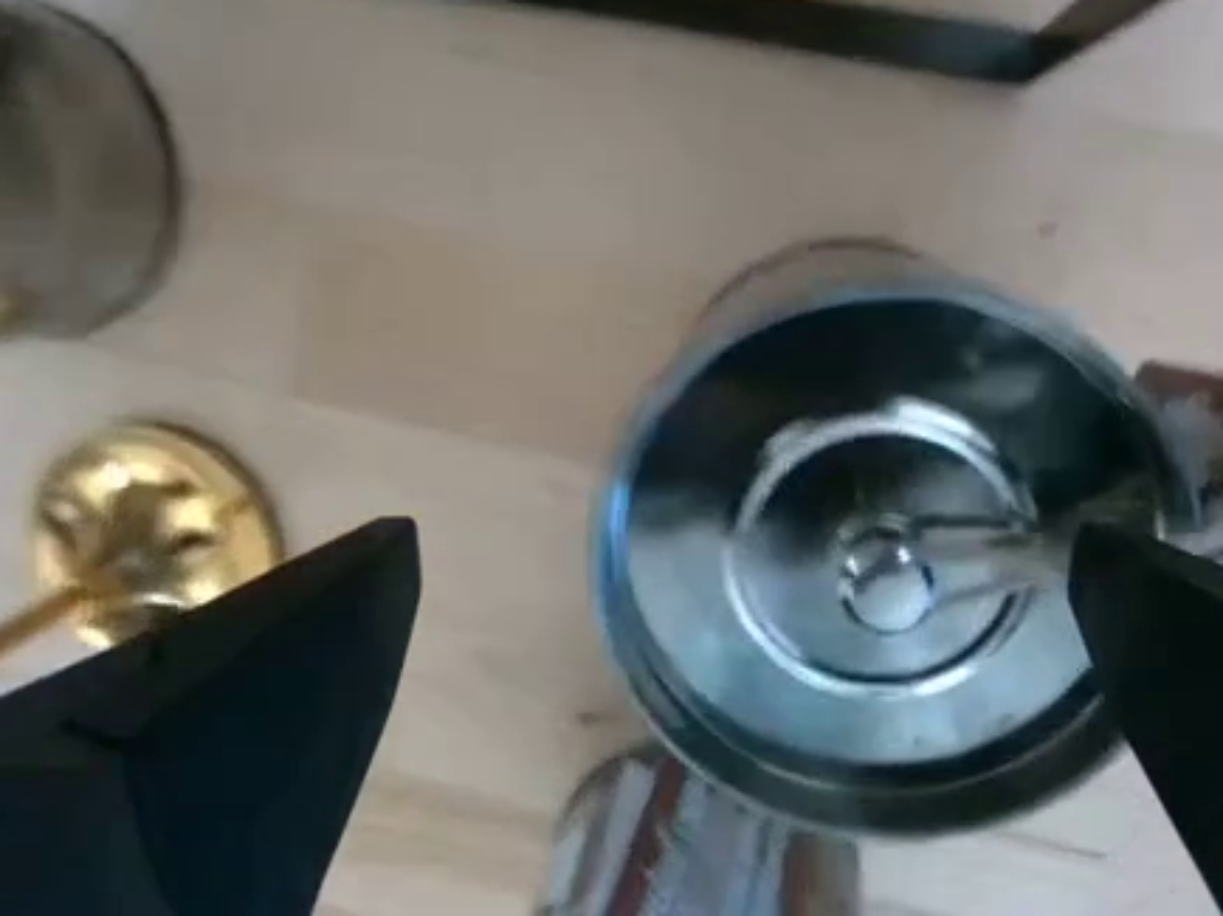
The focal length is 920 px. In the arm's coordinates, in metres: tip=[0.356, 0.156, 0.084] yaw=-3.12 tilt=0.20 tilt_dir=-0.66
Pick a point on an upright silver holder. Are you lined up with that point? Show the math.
Upright silver holder: at (883, 565)
Spot straight below the gripper: (762, 528)
Gap right in the picture ≈ 0.015 m
Gap up in the picture ≈ -0.003 m
Picture right, in the arm's axes = (cos(yaw), sin(yaw)) = (cos(-3.12), sin(-3.12)) = (-1.000, -0.022)
Picture up, in the arm's axes = (-sin(yaw), cos(yaw)) = (0.022, -1.000)
Move = gap right × picture right + gap up × picture up = 0.015 × (-1.000, -0.022) + (-0.003) × (0.022, -1.000) = (-0.015, 0.003) m
Target = tip + move = (0.356, 0.156) + (-0.015, 0.003) = (0.341, 0.159) m
Distance to move = √((-0.015)² + 0.003²) = 0.015 m
Lined up (within 0.02 m)? 0.015 < 0.02, so yes
